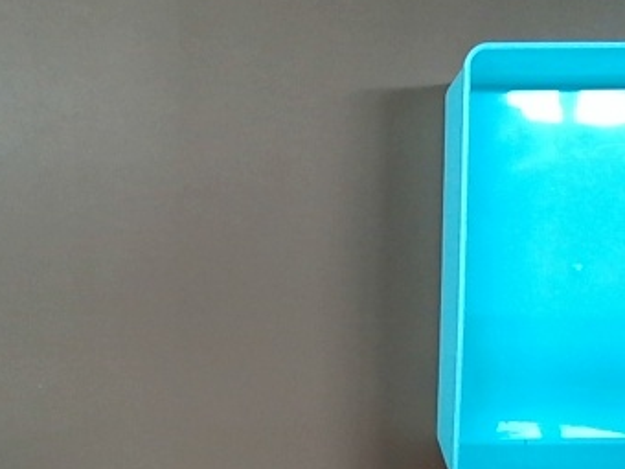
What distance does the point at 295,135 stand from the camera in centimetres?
58.1

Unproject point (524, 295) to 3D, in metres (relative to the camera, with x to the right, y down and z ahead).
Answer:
(0.176, 0.051, 0.597)

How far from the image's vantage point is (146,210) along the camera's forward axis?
22.83 inches

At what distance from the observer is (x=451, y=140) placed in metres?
0.554

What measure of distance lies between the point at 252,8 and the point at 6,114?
0.215 m

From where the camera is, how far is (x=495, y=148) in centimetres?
59.1

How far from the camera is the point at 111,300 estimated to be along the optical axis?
582mm

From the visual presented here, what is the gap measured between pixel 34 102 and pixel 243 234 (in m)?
0.199

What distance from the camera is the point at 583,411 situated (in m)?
0.603

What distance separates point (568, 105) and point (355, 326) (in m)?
0.246

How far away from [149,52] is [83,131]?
8.2cm

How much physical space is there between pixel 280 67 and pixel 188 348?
240mm

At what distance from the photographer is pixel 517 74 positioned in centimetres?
55.5

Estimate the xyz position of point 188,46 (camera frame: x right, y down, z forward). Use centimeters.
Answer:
(-9.9, -14.8, 57.5)

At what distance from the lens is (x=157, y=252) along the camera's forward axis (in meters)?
0.582

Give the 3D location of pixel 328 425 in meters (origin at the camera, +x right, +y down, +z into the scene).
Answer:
(0.013, 0.162, 0.593)

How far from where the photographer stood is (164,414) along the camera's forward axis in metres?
0.588

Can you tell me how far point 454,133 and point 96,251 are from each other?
0.978 feet
